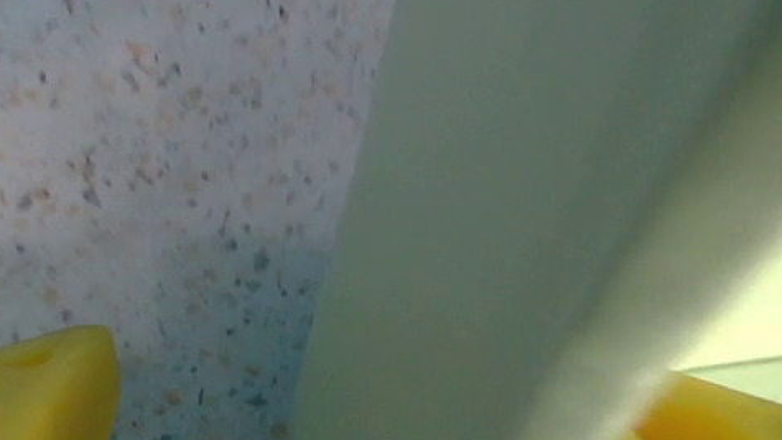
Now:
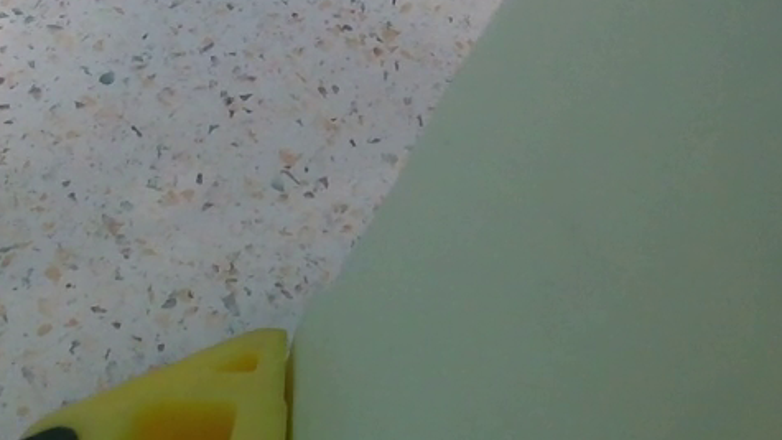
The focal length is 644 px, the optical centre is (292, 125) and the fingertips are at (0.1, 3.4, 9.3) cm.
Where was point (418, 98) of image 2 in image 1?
out of view
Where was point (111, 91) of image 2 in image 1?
out of view
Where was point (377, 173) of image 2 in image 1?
[229, 56]
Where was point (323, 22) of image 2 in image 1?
out of view
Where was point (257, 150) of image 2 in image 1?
[102, 44]
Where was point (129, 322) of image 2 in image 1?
out of view
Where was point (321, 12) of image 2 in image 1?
out of view
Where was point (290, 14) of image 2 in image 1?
out of view
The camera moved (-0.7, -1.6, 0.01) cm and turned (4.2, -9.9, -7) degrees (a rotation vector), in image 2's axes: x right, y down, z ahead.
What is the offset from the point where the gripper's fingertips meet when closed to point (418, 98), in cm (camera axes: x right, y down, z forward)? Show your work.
In image 1: out of view, so can't triangulate
Depth by eye ≈ 15.8 cm
Right of the camera = (x − centre x) × depth / focal length = (418 − 292) × 15.8 / 644 = 3.1 cm
Down from the camera = (y − centre y) × depth / focal length = (98 − 125) × 15.8 / 644 = -0.7 cm
From the fingertips = (right, down, depth) − fingertips = (3.1, -0.7, 15.8) − (0.1, 3.4, 9.3) = (3.0, -4.1, 6.5) cm
Between the fingers? no
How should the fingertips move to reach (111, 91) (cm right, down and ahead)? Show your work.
In image 1: out of view, so can't triangulate
Depth by eye ≈ 14.4 cm
Right of the camera = (x − centre x) × depth / focal length = (111 − 292) × 14.4 / 644 = -4.0 cm
Down from the camera = (y − centre y) × depth / focal length = (91 − 125) × 14.4 / 644 = -0.8 cm
From the fingertips = (right, down, depth) − fingertips = (-4.0, -0.8, 14.4) − (0.1, 3.4, 9.3) = (-4.1, -4.2, 5.1) cm
Between the fingers? no
